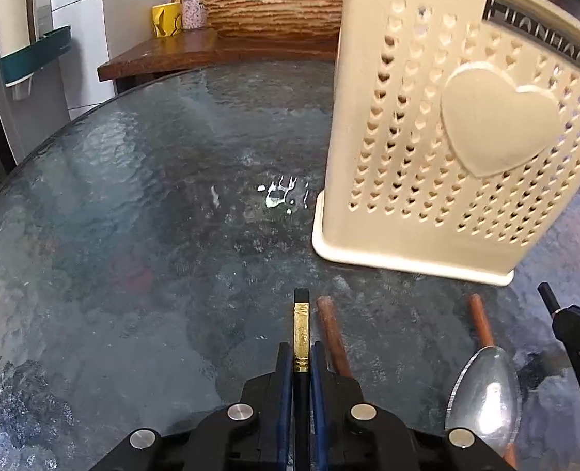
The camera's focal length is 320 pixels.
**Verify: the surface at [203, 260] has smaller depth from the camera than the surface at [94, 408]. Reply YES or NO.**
NO

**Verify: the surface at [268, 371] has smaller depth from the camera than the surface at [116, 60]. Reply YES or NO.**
YES

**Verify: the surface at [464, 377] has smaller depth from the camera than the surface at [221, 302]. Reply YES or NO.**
YES

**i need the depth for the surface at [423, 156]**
approximately 12.2 centimeters

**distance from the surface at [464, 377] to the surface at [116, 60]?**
approximately 80.5 centimeters

